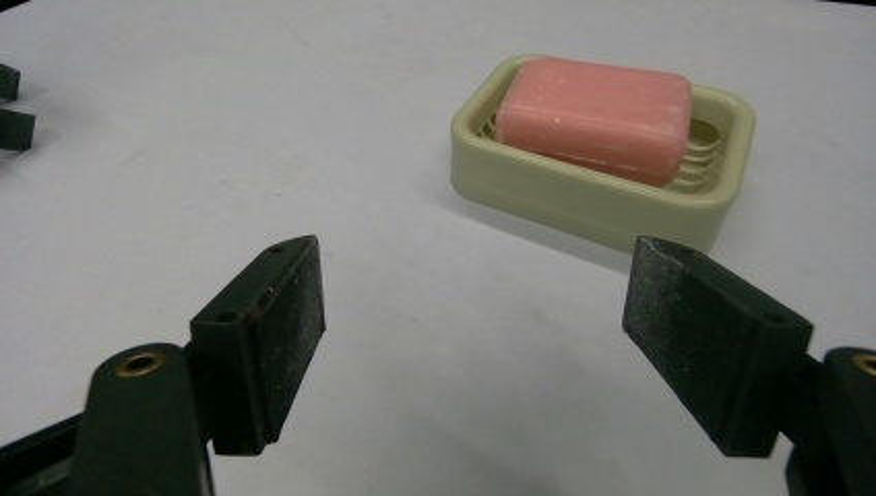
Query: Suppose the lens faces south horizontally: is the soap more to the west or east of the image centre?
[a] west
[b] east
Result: a
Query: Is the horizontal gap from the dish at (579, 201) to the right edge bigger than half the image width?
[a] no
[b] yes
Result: a
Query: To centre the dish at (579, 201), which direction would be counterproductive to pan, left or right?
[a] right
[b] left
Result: b
